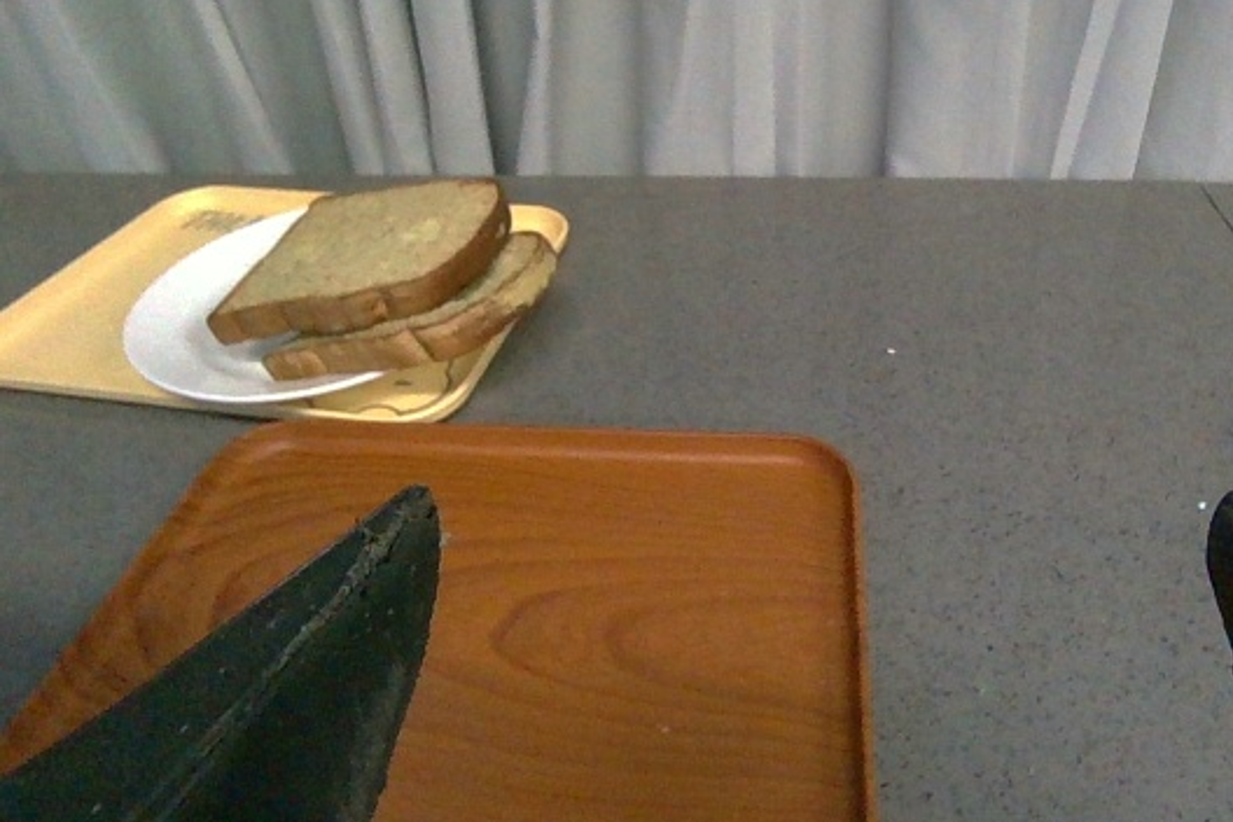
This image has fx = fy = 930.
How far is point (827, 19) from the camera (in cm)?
64.9
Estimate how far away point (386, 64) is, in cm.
66.2
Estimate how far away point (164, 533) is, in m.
0.404
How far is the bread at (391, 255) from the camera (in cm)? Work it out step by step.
Real size ≈ 13.0 cm
Endpoints: (244, 278), (500, 239)
Size in the image = √((500 − 244)² + (278 − 239)²) = 259 px
Distance = focal length × real size ÷ size in the image = 930 × 13.0 ÷ 259 = 46.7 cm
